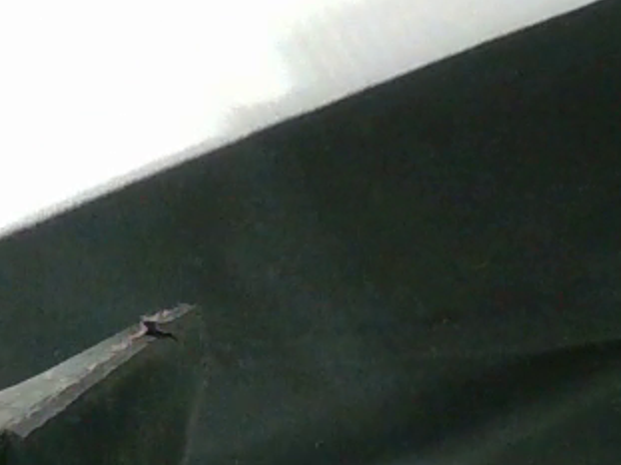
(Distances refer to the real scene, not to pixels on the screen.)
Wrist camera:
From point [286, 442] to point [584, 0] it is 112 mm.
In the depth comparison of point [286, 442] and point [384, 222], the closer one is point [384, 222].
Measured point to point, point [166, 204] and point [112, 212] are 14 mm apart.
